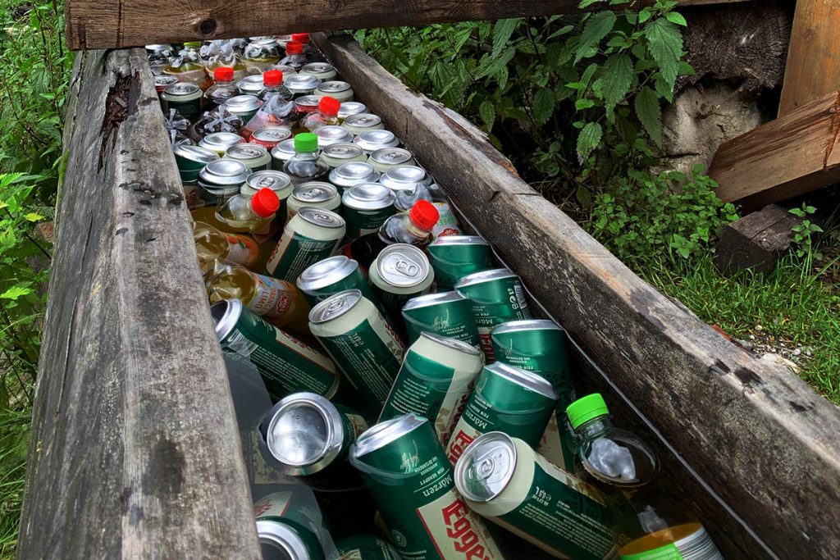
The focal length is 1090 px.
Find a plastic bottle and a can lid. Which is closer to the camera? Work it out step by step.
Plastic bottle: pixel (397, 233), depth ≈ 123.0 cm
Can lid: pixel (304, 433), depth ≈ 90.2 cm
Depths: 90.2 < 123.0
Answer: can lid
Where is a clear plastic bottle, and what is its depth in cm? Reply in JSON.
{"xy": [248, 210], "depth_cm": 129.1}
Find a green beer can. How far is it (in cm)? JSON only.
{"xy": [548, 364], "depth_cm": 101.2}
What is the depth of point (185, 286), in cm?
92.7
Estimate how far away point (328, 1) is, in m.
1.610
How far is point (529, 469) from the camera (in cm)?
87.5
